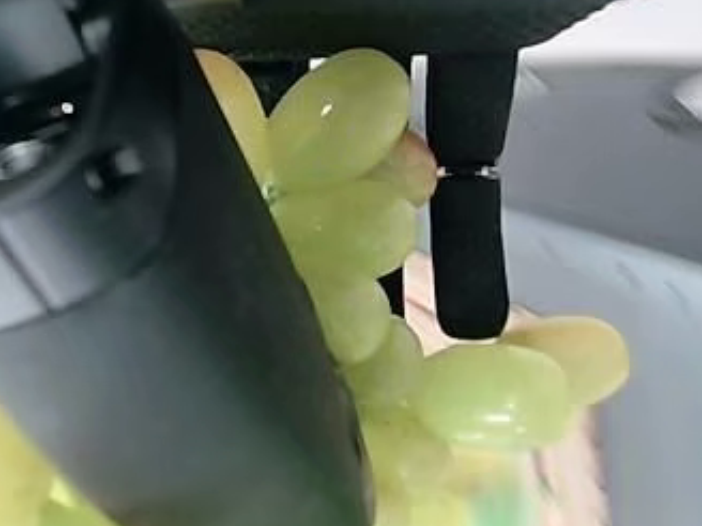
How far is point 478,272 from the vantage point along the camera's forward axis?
15.3 cm

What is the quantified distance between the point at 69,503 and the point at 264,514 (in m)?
0.023

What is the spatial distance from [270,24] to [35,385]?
49mm

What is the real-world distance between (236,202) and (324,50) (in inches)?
1.97

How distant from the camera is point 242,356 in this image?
0.063m

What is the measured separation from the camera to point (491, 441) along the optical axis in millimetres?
118

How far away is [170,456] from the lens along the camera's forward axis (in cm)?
6.4

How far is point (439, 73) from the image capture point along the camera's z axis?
0.138m

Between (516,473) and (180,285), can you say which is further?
(516,473)

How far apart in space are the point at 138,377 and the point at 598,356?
0.106 m

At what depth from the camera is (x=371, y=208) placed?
0.387 ft

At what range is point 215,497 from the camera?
0.226 ft

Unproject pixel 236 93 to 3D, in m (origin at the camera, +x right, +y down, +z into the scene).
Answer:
(-0.019, -0.028, 0.102)

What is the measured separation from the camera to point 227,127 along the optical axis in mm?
64

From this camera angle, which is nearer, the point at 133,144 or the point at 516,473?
the point at 133,144

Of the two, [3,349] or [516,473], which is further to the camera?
[516,473]

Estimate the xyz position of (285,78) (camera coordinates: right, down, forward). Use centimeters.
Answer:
(-1.4, -3.9, 13.2)

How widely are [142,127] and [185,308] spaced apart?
0.055 ft

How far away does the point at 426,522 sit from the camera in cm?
11.2

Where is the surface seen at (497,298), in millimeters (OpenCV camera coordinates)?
(34, 8, 155)
